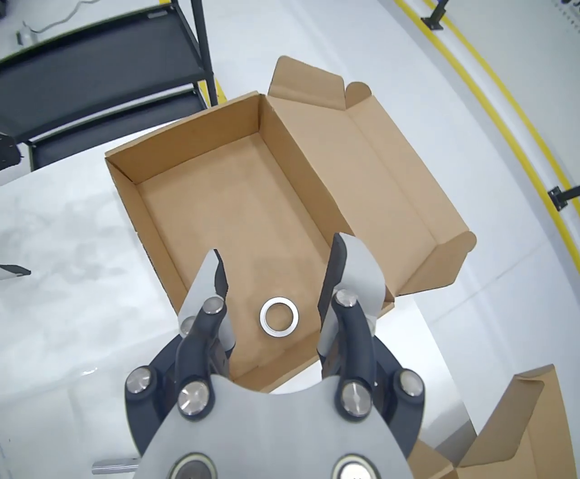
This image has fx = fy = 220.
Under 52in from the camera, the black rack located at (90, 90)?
Yes.
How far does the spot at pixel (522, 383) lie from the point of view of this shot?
11.5in.
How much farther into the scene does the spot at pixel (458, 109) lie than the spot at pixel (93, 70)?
20.9in.
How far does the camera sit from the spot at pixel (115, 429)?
9.7in.
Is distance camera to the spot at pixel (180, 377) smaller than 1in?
No.
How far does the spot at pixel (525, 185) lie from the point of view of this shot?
41.8in.
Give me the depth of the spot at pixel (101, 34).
23.8in.
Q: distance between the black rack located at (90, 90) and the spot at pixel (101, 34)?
8.7in.
